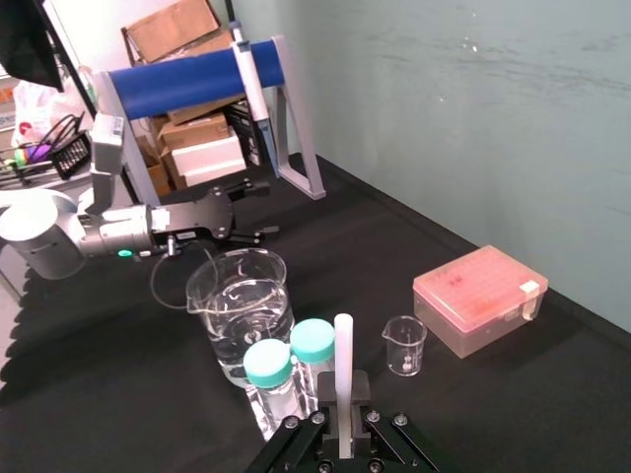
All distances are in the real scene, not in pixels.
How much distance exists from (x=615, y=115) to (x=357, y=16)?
69.2 cm

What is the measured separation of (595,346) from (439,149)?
0.647m

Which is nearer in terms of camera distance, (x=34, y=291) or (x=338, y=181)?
(x=34, y=291)

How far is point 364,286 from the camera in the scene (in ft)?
1.684

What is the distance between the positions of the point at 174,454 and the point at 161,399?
0.222ft

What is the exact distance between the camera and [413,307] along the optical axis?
1.492ft

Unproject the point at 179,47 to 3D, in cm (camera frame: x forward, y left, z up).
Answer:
(163.7, 59.3, 83.0)

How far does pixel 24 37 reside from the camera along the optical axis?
1018 millimetres

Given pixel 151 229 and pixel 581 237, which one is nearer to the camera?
pixel 151 229

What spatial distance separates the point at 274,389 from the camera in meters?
0.275

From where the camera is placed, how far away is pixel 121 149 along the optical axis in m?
0.357

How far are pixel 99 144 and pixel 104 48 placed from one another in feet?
7.901

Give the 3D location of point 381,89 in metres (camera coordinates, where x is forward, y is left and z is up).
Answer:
(1.054, -0.168, 0.419)

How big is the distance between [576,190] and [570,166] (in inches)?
1.80

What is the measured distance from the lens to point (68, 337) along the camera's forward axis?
49.8 centimetres

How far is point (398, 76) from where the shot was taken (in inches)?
38.24

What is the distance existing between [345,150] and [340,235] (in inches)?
31.65

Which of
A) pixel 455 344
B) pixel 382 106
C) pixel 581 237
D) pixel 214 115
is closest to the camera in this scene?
pixel 455 344

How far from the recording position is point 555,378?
369mm

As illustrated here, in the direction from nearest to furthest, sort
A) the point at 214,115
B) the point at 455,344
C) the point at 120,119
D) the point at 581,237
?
the point at 120,119
the point at 455,344
the point at 581,237
the point at 214,115

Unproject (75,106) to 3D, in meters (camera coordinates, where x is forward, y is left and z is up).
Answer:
(1.258, 0.798, 0.445)

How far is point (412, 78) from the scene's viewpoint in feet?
3.059

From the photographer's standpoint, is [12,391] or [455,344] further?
[12,391]
